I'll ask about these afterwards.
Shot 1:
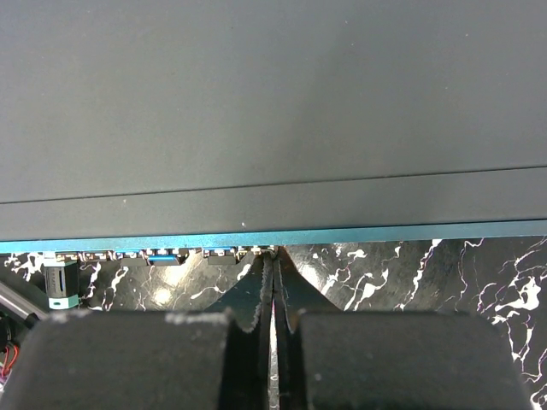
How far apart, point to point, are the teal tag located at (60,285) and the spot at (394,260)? Roughly 0.363 m.
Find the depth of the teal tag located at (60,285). Roughly 0.157 m.
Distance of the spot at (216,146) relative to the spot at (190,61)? Roughly 0.032 m.
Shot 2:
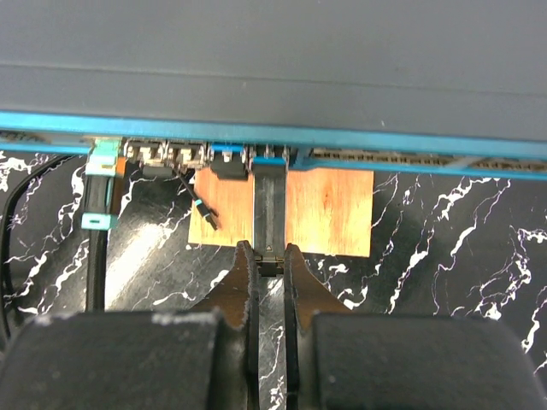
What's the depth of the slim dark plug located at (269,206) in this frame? Roughly 0.141 m.
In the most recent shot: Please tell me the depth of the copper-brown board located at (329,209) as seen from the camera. Roughly 0.415 m.
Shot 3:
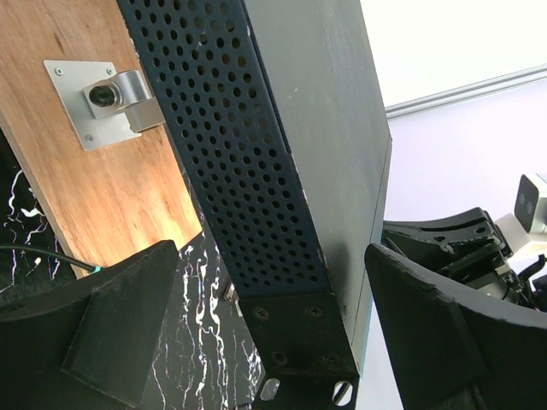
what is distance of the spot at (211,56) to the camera Roughly 0.105 m.
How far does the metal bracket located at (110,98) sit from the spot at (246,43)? Roughly 0.331 m.
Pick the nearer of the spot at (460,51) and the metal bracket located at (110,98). The metal bracket located at (110,98).
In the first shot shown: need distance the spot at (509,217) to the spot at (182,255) Roughly 0.115 m.
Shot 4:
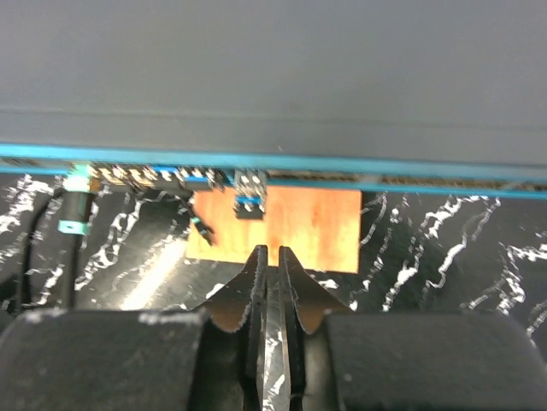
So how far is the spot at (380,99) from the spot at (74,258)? Roughly 0.162 m.
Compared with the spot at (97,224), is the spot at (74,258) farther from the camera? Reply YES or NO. NO.
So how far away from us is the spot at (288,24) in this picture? Roughly 0.148 m.
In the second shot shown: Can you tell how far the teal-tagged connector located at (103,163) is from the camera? Roughly 0.128 m.
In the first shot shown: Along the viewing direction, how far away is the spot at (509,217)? Roughly 0.101 m.
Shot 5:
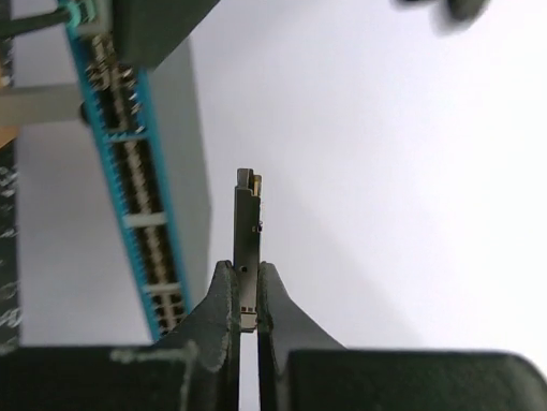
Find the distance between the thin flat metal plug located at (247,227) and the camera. Roughly 0.134 m.
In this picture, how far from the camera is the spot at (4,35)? Roughly 0.161 m.
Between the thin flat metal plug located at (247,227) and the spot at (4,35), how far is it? Roughly 0.125 m.
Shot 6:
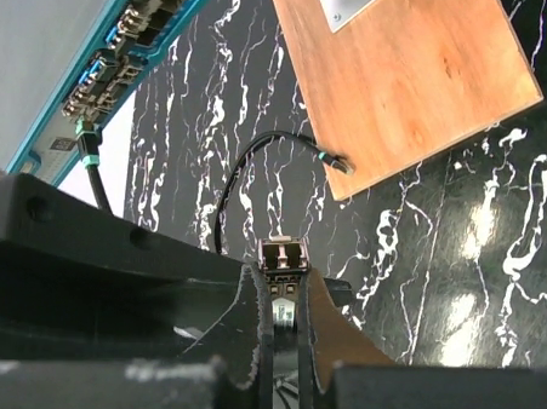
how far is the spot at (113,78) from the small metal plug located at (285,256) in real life Roughly 0.186 m.
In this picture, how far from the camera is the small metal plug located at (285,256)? Roughly 0.138 m.
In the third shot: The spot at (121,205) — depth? Roughly 0.411 m.
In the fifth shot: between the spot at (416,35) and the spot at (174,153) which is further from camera The spot at (416,35).
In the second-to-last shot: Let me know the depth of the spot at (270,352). Roughly 0.074 m.
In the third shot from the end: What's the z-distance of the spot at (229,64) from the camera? Roughly 0.146 m.
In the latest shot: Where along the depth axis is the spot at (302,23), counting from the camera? Roughly 0.553 m.
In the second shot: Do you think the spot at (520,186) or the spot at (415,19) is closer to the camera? The spot at (415,19).
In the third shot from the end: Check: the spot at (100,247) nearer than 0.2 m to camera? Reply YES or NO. NO.
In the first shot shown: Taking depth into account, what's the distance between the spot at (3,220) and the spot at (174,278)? Roughly 0.341 m.
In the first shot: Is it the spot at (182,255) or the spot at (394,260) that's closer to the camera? The spot at (182,255).
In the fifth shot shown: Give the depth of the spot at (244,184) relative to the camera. Roughly 0.137 m.
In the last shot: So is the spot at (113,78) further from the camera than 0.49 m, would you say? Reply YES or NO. NO.
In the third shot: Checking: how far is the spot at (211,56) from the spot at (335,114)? Roughly 0.093 m.
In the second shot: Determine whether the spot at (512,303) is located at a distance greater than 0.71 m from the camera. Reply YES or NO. NO.
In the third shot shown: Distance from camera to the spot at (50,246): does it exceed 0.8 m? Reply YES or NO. NO.
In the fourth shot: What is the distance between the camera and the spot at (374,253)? Roughly 0.445 m.
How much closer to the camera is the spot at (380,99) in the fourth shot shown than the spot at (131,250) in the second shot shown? 0.270 m.
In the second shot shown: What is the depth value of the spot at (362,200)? Roughly 0.419 m.
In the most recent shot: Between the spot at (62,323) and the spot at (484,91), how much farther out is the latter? Roughly 0.260 m.
